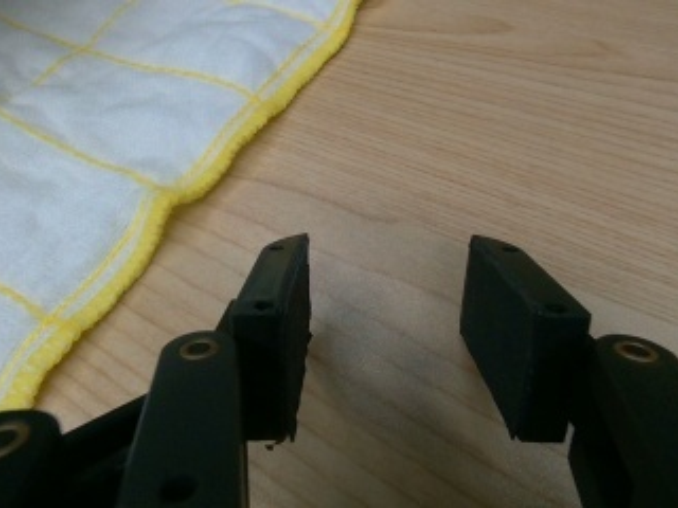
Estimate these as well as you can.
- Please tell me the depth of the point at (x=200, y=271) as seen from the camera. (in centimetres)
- 12.5 cm.
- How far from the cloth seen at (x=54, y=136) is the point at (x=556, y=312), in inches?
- 6.3 in.
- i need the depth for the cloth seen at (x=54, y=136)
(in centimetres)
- 15.2 cm.
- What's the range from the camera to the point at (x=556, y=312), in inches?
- 2.6 in.
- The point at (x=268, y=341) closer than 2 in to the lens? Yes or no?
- No.
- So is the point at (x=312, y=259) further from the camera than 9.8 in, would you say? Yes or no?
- No.
